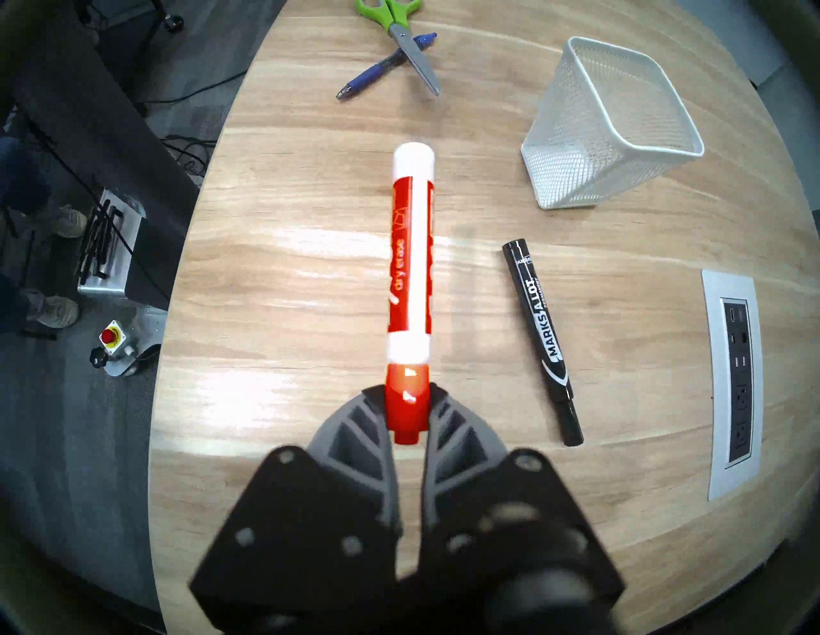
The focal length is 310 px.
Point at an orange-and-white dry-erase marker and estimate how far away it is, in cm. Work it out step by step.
Location: (411, 261)
Endpoints: (406, 445), (413, 142)
Span in the image = √((413 − 406)² + (445 − 142)²) = 303 px
Physical span ≈ 11.7 cm
Depth = focal length × physical span / span in the image = 310 × 11.7 / 303 = 12.0 cm
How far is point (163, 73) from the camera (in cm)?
104.9
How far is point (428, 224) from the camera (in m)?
0.120
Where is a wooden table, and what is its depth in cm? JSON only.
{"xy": [283, 212], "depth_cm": 24.0}
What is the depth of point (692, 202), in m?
0.300
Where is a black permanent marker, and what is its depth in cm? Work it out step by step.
Location: (540, 339)
Endpoints: (513, 240), (577, 445)
Span in the image = √((577 − 513)² + (445 − 240)²) = 215 px
Physical span ≈ 16.5 cm
Depth = focal length × physical span / span in the image = 310 × 16.5 / 215 = 23.8 cm
